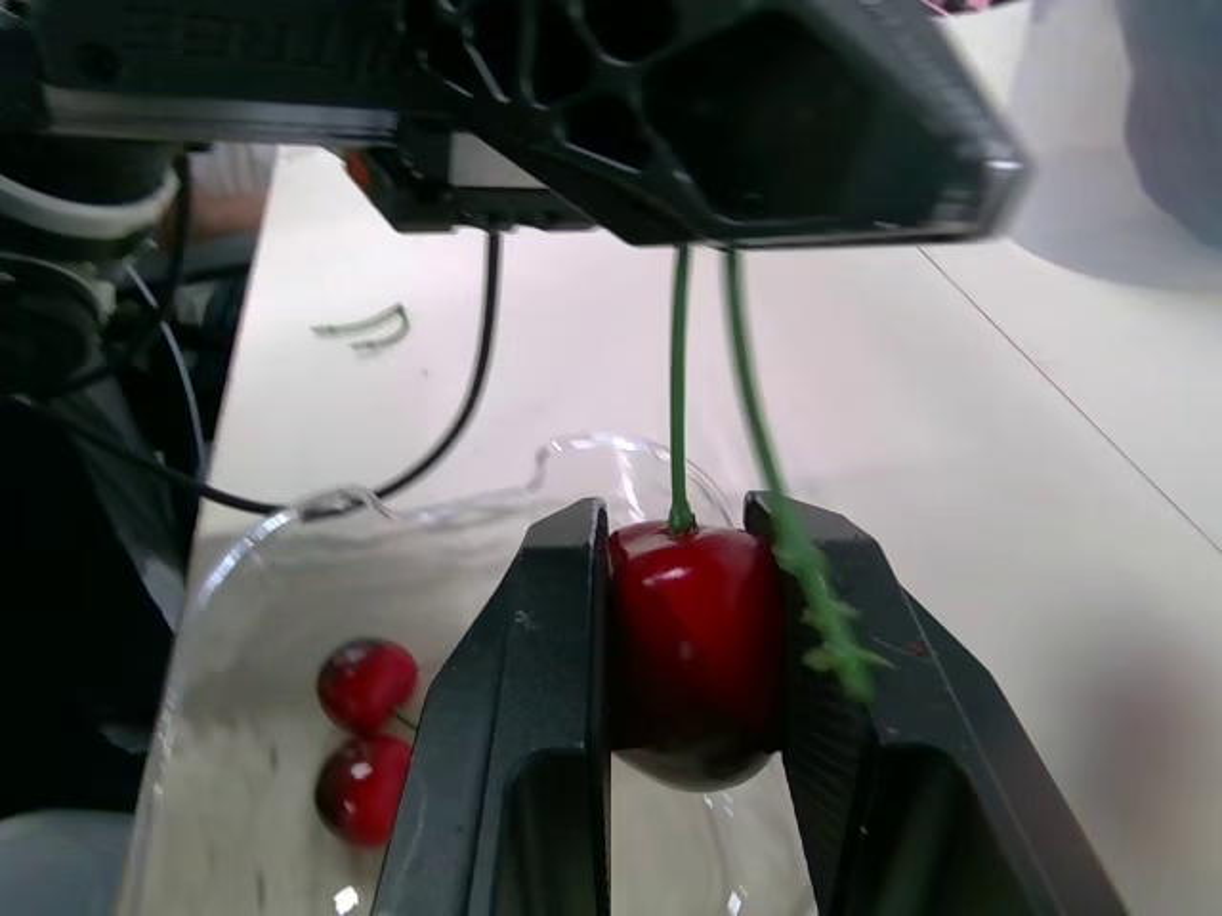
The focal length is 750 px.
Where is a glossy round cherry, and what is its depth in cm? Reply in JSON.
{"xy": [697, 624], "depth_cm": 7.4}
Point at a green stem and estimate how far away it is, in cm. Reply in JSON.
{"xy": [680, 523], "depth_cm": 8.7}
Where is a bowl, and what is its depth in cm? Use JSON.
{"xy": [226, 806], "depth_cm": 24.5}
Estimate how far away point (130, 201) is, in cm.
22.0
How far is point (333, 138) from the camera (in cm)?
10.0
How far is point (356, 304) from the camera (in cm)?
43.9
